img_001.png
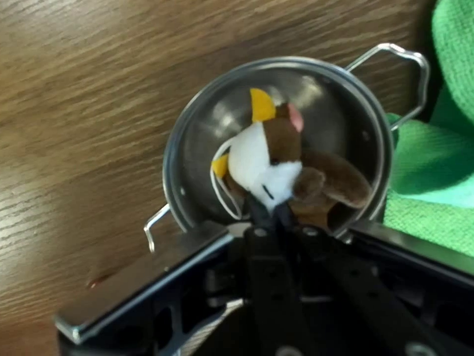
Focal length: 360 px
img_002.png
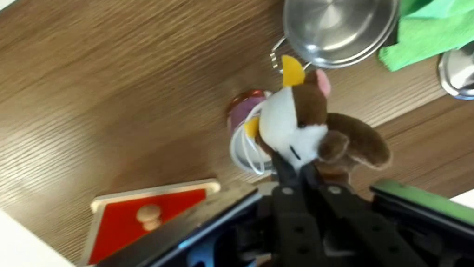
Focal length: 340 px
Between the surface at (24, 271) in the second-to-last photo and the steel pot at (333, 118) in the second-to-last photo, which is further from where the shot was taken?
The surface at (24, 271) in the second-to-last photo.
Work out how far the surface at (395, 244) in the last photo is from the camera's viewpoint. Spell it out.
Nine centimetres.
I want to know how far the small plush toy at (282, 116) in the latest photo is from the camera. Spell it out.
Sixteen centimetres.
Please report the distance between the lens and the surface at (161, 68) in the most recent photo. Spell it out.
Thirty-two centimetres.
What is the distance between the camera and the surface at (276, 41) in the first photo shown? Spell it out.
Seventeen centimetres.
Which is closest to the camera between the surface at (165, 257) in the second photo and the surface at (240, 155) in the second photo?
The surface at (165, 257) in the second photo.
